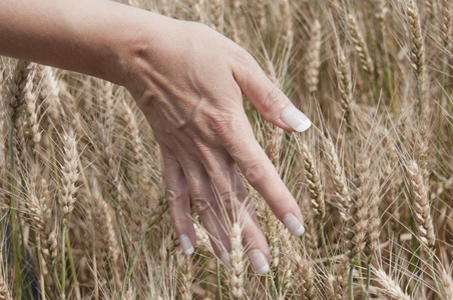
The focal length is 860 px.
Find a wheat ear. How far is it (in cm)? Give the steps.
Position in the image: (314, 57)
Edge pixels: (312, 93), (316, 19)
Apparent size = √((316 - 312)² + (93 - 19)²) = 74 px
True size ≈ 6.8 cm
Distance = focal length · true size / apparent size = 860 · 6.8 / 74 = 79.0 cm
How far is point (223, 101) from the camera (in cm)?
54.8
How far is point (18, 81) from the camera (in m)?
0.621
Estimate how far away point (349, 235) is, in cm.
55.2
